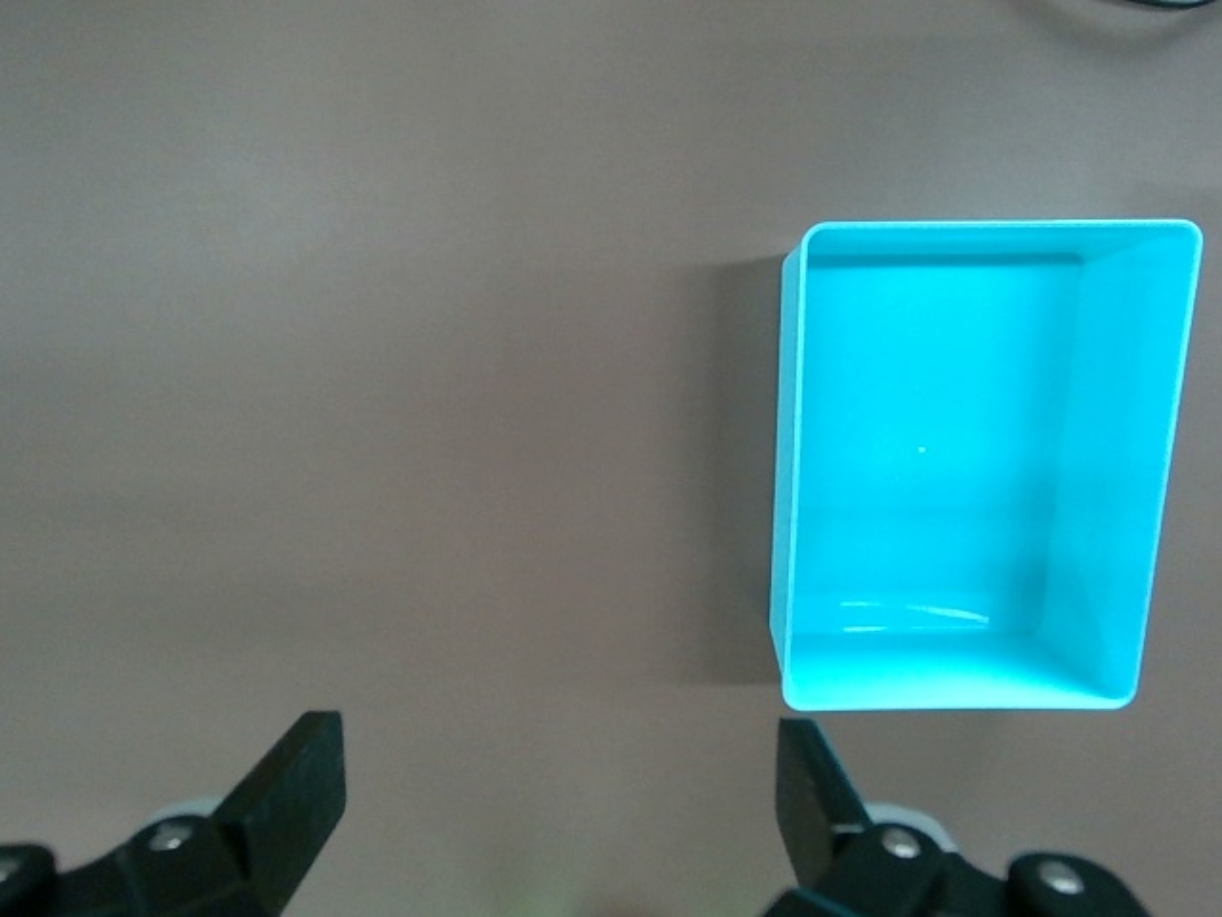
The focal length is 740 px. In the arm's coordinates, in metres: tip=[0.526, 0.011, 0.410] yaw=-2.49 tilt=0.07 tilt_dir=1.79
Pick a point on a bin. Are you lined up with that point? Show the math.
Bin: at (783, 480)
Going straight down, the gripper lands at: (610, 445)
Error right in the picture ≈ 0.124 m
Error up in the picture ≈ -0.020 m
Picture right, in the arm's axes = (cos(yaw), sin(yaw)) = (cos(-2.49), sin(-2.49)) = (-0.795, -0.606)
Picture up, in the arm's axes = (-sin(yaw), cos(yaw)) = (0.606, -0.795)
Move = error right × picture right + error up × picture up = 0.124 × (-0.795, -0.606) + (-0.020) × (0.606, -0.795) = (-0.111, -0.059) m
Target = tip + move = (0.526, 0.011) + (-0.111, -0.059) = (0.415, -0.048) m
Distance to move = √((-0.111)² + (-0.059)²) = 0.126 m
Lined up (within 0.02 m)? 0.126 ≥ 0.02, so no
